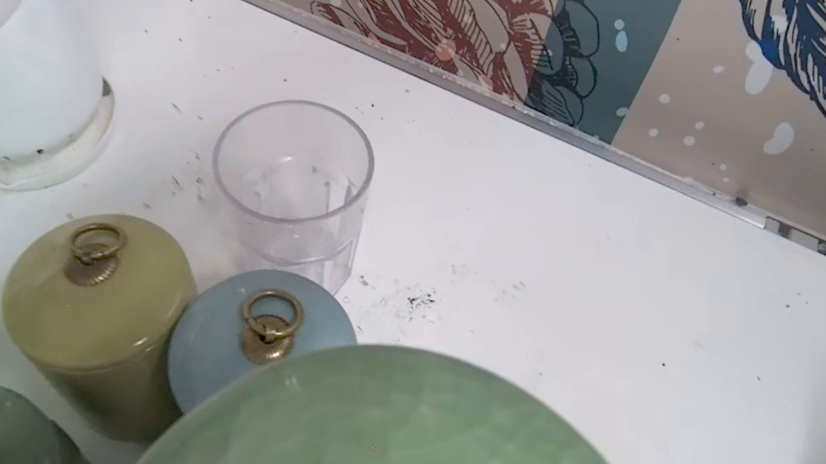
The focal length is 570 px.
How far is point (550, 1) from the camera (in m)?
0.462
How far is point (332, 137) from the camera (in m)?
0.324
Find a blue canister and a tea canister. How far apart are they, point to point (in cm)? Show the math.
Blue canister: at (267, 317), depth: about 23.9 cm
Tea canister: at (97, 289), depth: about 24.3 cm
Difference across the image: about 7.3 cm
Depth difference = 24.3 - 23.9 = 0.4 cm
Total distance = sqrt(difference across the image^2 + depth difference^2) = sqrt(7.3^2 + 0.4^2) = 7.3 cm
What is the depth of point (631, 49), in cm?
45.7
